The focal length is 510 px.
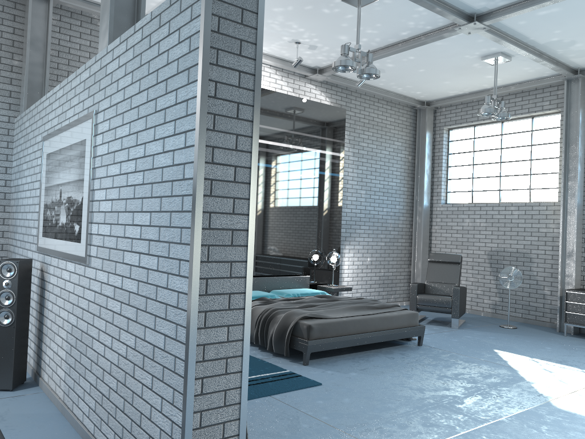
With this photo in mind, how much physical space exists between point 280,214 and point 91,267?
4.76 metres

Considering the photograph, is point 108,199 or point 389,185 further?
point 389,185

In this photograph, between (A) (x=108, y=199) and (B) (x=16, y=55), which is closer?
(A) (x=108, y=199)

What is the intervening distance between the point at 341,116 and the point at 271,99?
149 centimetres

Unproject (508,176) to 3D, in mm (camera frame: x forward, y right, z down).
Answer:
(8965, 3816, -763)

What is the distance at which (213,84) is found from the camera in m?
2.21

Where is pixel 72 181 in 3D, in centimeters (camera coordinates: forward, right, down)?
(367, -159, -27)

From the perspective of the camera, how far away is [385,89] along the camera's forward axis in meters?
9.18

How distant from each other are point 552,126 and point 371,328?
513 centimetres

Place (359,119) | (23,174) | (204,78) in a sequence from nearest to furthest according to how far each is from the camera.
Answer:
(204,78) < (23,174) < (359,119)

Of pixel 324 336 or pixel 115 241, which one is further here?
pixel 324 336

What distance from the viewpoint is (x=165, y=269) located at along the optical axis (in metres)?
2.38

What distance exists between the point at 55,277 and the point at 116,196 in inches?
56.3

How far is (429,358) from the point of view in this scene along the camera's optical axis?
5737mm

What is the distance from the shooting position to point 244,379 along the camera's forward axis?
232 centimetres

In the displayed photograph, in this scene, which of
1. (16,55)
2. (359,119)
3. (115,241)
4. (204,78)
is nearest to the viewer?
(204,78)

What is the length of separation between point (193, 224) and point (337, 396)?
8.75 feet

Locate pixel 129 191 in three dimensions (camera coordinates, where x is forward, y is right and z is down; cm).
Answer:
(280, -90, -16)

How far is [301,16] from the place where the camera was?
6207 millimetres

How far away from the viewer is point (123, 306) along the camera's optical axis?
9.15 ft

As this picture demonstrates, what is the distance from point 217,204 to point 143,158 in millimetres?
675

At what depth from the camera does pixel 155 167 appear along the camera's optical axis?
2536mm

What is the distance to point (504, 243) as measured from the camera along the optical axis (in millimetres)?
8778
